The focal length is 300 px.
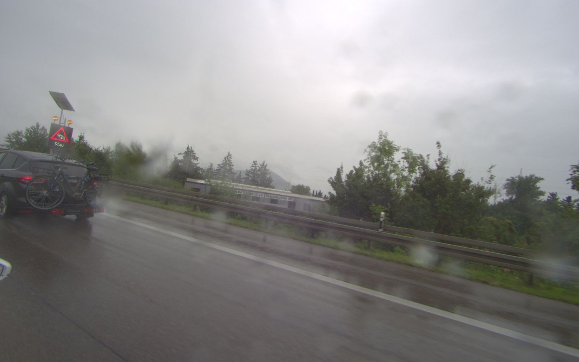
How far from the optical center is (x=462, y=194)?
1369 cm

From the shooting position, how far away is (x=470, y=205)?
44.3ft

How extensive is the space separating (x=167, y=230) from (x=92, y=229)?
1913mm

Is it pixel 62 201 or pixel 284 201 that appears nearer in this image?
pixel 62 201

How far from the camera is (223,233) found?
347 inches

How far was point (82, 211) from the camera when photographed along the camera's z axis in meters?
6.19

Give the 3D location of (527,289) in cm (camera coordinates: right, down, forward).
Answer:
(542, 221, 681)

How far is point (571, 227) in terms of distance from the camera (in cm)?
1280

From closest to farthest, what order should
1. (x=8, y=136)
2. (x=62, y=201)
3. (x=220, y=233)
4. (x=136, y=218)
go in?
(x=62, y=201), (x=136, y=218), (x=220, y=233), (x=8, y=136)

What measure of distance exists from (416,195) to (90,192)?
15.0m

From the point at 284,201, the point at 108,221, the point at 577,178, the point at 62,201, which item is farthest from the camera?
the point at 284,201

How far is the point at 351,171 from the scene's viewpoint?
67.0 ft

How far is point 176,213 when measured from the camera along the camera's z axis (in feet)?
40.2

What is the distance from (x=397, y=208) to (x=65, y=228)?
14157 mm

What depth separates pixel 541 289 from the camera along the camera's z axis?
22.8 ft

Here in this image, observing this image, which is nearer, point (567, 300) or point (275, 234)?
point (567, 300)

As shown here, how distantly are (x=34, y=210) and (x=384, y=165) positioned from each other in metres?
15.6

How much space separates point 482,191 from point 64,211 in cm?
1673

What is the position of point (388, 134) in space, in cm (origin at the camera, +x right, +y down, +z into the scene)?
(576, -308, 1762)

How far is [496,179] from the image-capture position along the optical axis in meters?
15.0

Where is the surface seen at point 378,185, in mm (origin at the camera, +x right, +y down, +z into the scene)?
(5000, -175, 17052)

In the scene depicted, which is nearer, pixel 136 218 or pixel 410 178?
pixel 136 218

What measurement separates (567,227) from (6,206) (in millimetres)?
18876
